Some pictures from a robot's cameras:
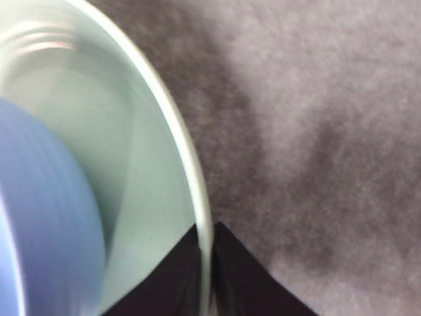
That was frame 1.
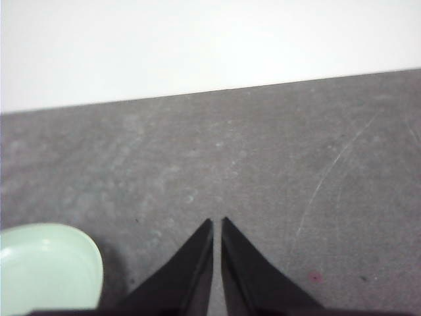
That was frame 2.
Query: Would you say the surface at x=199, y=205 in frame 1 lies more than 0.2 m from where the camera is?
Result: Nope.
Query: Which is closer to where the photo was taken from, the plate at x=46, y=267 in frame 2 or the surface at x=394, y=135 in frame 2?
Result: The plate at x=46, y=267 in frame 2.
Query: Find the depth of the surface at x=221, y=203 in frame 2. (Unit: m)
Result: ~0.347 m.
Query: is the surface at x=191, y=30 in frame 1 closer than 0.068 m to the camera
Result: Nope.
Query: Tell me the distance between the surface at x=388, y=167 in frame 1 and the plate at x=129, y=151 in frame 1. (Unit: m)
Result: ~0.089 m.
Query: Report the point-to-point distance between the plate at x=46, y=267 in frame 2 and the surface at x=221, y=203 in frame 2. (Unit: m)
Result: ~0.190 m.
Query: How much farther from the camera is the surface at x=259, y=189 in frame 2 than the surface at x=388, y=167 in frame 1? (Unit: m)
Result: 0.257 m.
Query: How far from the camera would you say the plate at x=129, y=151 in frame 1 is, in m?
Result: ~0.138 m.
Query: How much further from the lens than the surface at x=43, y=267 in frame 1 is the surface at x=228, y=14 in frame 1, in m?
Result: ~0.023 m.
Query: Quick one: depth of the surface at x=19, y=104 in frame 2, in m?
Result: ~0.768 m.
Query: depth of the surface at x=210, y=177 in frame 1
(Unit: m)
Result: ~0.131 m.
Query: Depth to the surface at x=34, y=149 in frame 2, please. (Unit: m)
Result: ~0.550 m.
